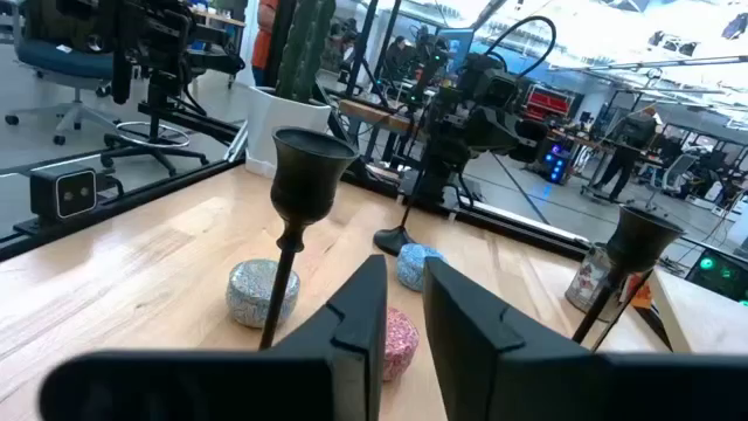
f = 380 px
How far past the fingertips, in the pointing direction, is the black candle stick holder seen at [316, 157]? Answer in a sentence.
The forward offset of the black candle stick holder seen at [316, 157] from the gripper's fingertips along the gripper's pointing direction is 32 mm.
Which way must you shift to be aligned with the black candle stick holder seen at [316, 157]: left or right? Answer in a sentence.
In this image, the black candle stick holder seen at [316, 157] sits on the gripper's left.
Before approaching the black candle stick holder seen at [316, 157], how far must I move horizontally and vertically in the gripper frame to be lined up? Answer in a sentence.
Aligning the claw with the black candle stick holder seen at [316, 157] in the gripper's frame takes 30 mm to the left and 26 mm up.
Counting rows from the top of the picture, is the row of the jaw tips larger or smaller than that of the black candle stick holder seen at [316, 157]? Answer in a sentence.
The row number is larger for the jaw tips.
